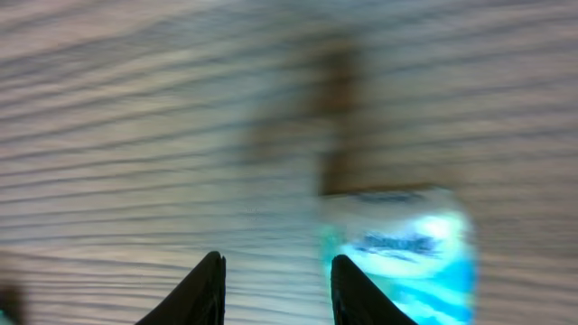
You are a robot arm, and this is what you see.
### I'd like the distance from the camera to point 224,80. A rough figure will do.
0.11 m.

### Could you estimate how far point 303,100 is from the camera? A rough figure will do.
0.11 m.

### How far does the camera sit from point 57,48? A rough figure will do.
0.11 m.

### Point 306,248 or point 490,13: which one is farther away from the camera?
Point 306,248.

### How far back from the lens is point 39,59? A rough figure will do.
0.12 m.

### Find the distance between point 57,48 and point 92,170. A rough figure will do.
0.05 m.

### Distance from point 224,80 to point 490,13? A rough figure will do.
0.10 m.

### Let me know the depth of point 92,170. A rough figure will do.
0.13 m.

